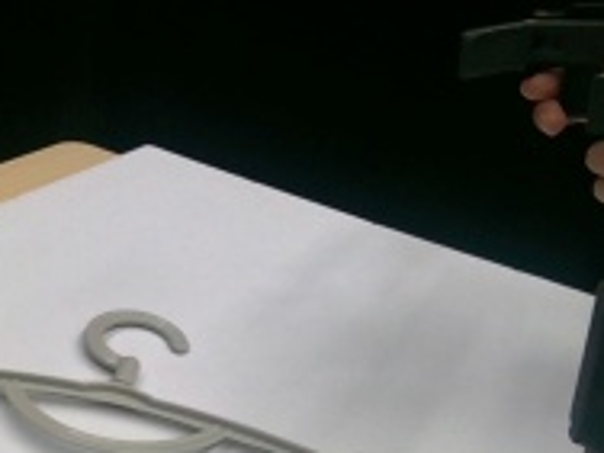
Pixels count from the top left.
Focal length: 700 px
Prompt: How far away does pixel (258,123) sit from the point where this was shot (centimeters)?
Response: 121.7 cm

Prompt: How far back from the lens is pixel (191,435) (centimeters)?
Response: 36.4 cm

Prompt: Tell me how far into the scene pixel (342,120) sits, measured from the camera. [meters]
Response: 1.135 m

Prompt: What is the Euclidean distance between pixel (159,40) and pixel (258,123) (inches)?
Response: 10.2 in

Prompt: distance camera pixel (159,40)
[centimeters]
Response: 128.0 cm

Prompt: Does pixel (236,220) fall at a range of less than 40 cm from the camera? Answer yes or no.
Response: no

